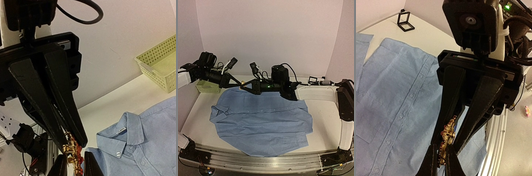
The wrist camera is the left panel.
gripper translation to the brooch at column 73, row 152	0 millimeters to the left, 18 millimeters up, 7 millimeters back
